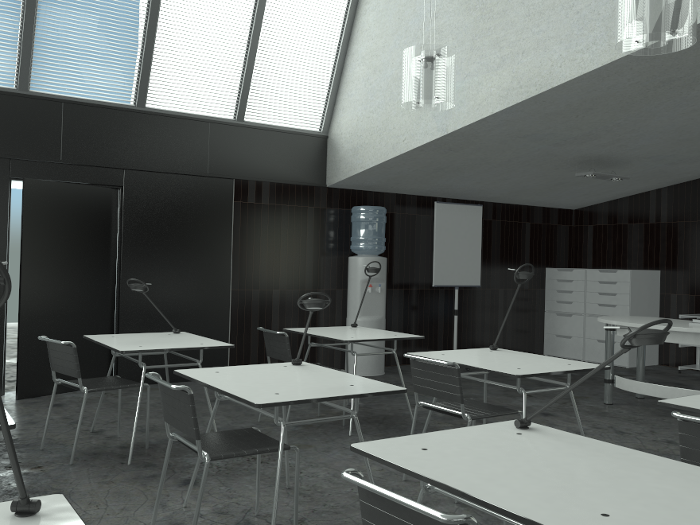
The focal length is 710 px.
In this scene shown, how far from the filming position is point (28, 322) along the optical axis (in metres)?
5.77

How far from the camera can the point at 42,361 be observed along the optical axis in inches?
232

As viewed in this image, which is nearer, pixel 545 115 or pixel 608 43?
pixel 608 43

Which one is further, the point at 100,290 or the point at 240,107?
the point at 240,107

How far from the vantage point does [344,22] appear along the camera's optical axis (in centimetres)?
727

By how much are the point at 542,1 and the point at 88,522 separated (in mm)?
4496

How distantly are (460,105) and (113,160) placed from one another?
310cm

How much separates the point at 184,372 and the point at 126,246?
3.46 metres

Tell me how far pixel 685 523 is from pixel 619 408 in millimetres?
4791

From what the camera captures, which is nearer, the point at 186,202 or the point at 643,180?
the point at 186,202

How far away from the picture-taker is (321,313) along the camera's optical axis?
7.55 meters

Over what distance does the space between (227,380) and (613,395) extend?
15.2 ft

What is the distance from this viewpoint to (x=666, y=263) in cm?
861

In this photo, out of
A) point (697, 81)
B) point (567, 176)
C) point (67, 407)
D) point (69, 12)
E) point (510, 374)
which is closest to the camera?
point (510, 374)

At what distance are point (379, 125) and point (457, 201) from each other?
2.15 m

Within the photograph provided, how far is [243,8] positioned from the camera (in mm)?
6695

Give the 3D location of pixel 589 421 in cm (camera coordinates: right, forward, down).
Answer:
(184, 541, 122)

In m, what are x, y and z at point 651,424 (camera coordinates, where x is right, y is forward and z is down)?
(2.29, 5.37, 1.23)

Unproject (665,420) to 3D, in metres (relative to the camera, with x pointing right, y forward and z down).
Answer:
(2.46, 5.52, 1.23)

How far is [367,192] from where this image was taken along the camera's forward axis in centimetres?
787

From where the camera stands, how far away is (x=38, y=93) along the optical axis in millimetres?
5998

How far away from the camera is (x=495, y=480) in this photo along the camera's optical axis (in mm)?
1739

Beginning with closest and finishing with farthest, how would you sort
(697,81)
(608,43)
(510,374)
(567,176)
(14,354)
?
(510,374), (608,43), (697,81), (567,176), (14,354)
